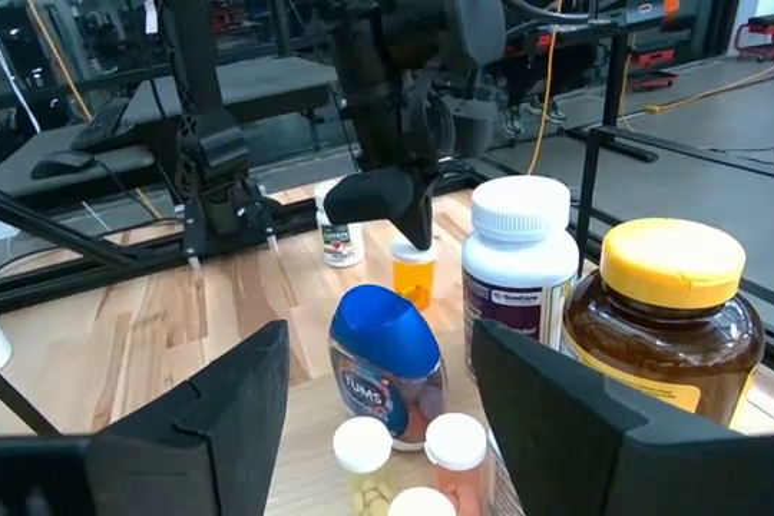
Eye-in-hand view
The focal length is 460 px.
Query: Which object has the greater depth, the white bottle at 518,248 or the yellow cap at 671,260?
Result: the white bottle
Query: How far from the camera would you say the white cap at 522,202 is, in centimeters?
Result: 23.9 centimeters
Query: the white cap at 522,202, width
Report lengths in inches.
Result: 1.9 inches
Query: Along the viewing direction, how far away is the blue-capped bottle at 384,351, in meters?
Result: 0.231 meters
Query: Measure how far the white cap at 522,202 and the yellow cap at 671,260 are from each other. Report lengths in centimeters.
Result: 8.2 centimeters
